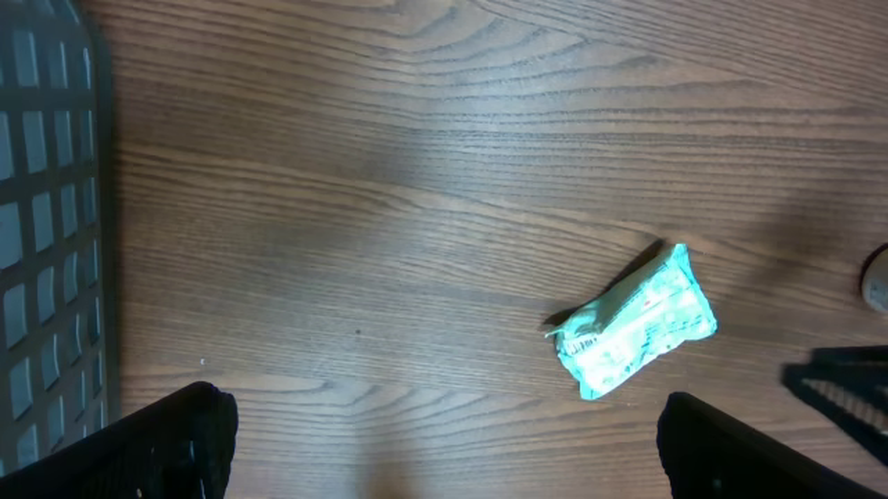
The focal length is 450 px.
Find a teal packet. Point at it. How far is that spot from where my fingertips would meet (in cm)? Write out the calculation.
Where the fingertips would meet: at (440, 410), depth ≈ 9.5 cm
Teal packet: at (652, 313), depth ≈ 34.1 cm
Ahead = object depth - fingertip depth = 34.1 - 9.5 = 24.6 cm
Right of the fingertips ≈ 15.9 cm
Down from the fingertips ≈ 1.4 cm
Distance = sqrt(ahead^2 + right^2 + down^2) = sqrt(24.6^2 + 15.9^2 + 1.4^2) = 29.3 cm
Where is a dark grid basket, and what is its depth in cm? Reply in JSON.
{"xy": [60, 402], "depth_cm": 23.6}
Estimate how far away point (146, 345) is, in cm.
33.0
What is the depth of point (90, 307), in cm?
26.2
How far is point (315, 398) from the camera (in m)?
0.361
